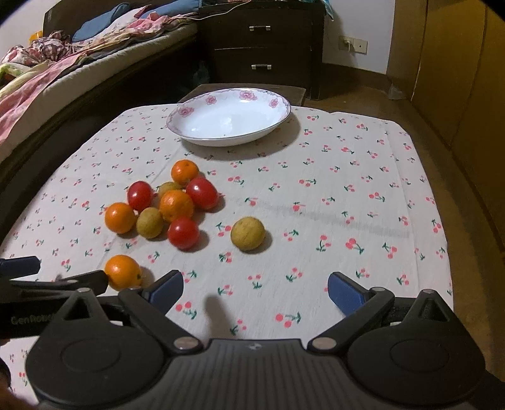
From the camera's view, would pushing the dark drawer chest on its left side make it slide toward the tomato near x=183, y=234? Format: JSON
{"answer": "no"}
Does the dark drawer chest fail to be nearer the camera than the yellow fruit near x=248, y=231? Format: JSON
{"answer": "yes"}
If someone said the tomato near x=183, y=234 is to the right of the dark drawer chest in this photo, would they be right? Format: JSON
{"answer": "no"}
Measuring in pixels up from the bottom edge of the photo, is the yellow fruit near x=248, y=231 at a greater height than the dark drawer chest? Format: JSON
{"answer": "no"}
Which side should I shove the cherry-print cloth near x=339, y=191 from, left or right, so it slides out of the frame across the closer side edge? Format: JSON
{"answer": "left"}
